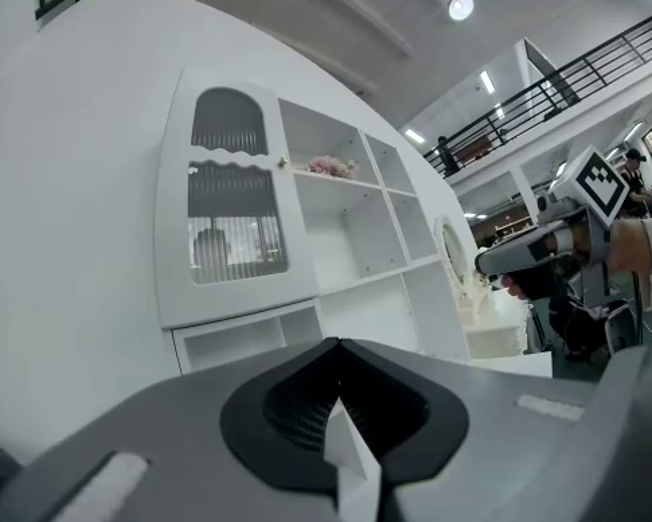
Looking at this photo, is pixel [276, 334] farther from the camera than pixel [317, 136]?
No

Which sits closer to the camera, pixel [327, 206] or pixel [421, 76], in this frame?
Pixel [327, 206]

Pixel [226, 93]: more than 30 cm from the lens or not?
Yes

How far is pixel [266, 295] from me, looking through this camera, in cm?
36.0 cm

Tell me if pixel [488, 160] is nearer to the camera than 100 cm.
No

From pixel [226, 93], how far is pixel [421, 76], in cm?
525.1 cm

